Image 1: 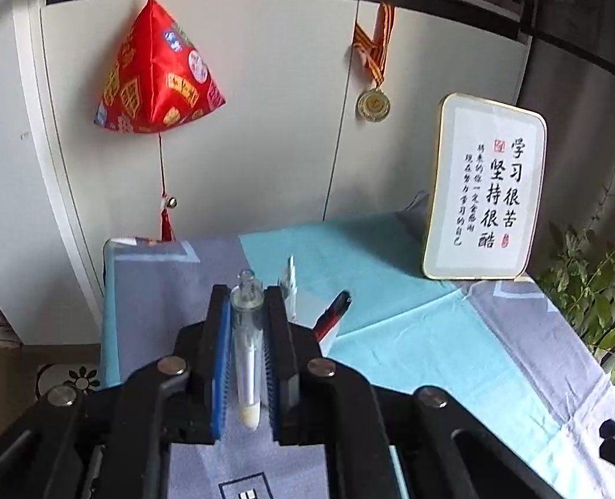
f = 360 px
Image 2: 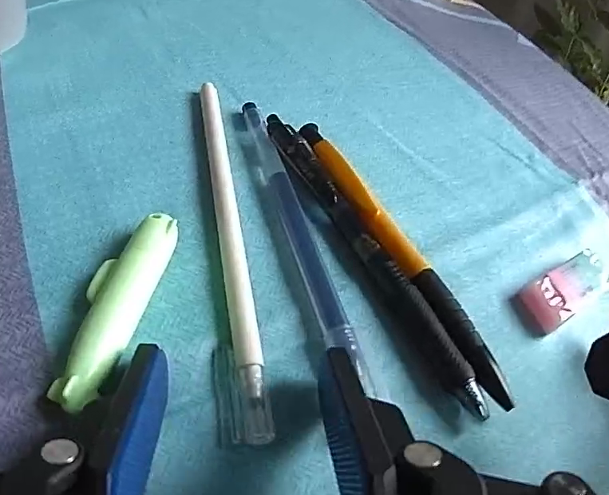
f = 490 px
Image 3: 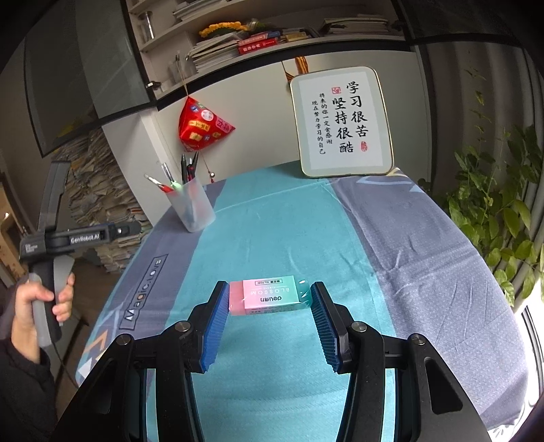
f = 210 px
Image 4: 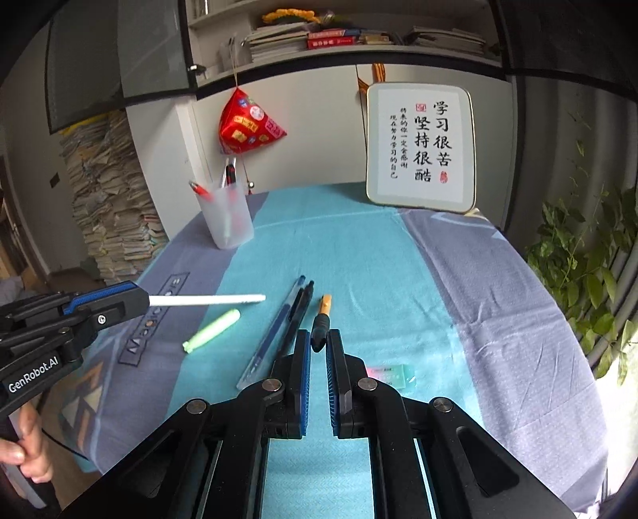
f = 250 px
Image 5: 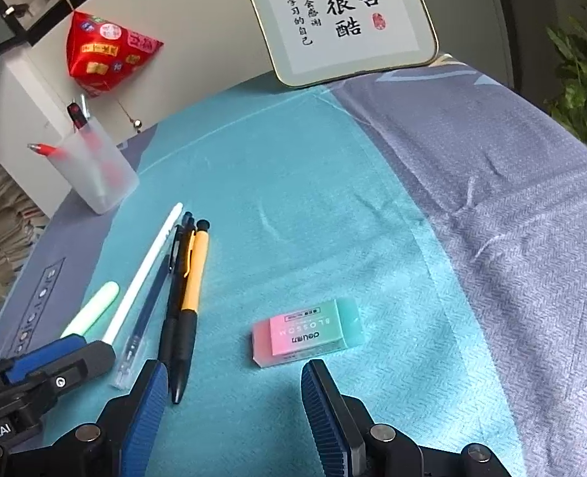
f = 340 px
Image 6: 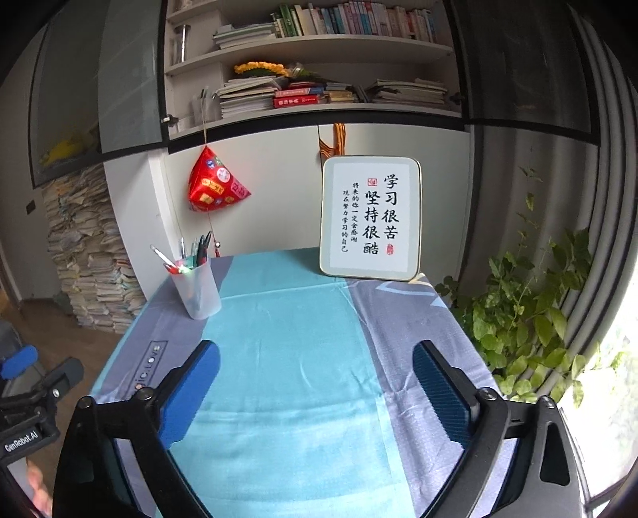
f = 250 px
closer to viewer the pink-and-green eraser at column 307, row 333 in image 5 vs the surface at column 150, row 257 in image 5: the pink-and-green eraser at column 307, row 333 in image 5
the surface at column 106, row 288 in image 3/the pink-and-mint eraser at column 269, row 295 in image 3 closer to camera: the pink-and-mint eraser at column 269, row 295 in image 3
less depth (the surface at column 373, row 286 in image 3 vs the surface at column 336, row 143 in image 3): the surface at column 373, row 286 in image 3
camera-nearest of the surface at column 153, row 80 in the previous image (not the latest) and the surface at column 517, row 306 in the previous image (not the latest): the surface at column 517, row 306 in the previous image (not the latest)
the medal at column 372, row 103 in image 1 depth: 632 mm
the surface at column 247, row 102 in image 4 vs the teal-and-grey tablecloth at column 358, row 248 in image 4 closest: the teal-and-grey tablecloth at column 358, row 248 in image 4
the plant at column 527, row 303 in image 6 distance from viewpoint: 410 mm
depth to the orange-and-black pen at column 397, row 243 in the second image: 162 mm
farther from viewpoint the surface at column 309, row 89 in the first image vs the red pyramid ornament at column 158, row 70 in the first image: the surface at column 309, row 89 in the first image
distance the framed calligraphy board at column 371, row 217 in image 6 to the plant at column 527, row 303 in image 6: 421 mm
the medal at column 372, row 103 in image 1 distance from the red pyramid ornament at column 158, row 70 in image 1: 409 mm
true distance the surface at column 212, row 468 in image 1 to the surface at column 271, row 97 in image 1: 544 mm
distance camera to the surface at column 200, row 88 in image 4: 560 mm
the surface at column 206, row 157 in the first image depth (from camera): 600 mm
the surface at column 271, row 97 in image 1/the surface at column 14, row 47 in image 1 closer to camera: the surface at column 14, row 47 in image 1
